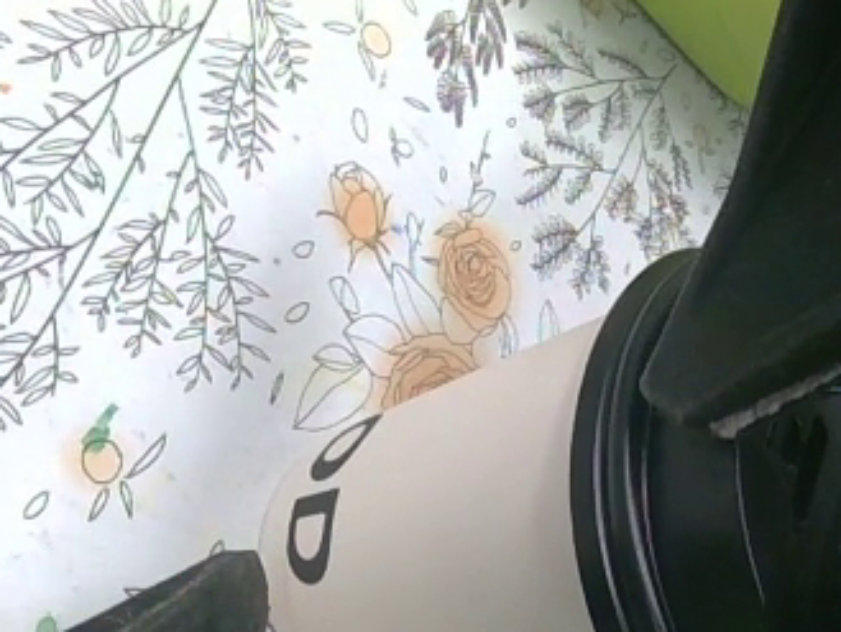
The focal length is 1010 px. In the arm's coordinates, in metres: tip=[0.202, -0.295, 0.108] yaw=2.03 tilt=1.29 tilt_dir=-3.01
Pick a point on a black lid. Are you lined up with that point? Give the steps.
Black lid: at (719, 548)
Where the gripper would land if it went straight down: (556, 578)
Error right in the picture ≈ 0.000 m
Error up in the picture ≈ 0.001 m
Picture right, in the arm's axes = (cos(yaw), sin(yaw)) = (cos(2.03), sin(2.03)) = (-0.443, 0.896)
Picture up, in the arm's axes = (-sin(yaw), cos(yaw)) = (-0.896, -0.443)
Move = error right * picture right + error up * picture up = 0.000 * (-0.443, 0.896) + 0.001 * (-0.896, -0.443) = (-0.001, 0.000) m
New position = tip + move = (0.202, -0.295) + (-0.001, 0.000) = (0.201, -0.295) m
Length of the move = sqrt((-0.001)^2 + 0.000^2) = 0.001 m
Lined up (within 0.02 m)? 0.001 < 0.02, so yes
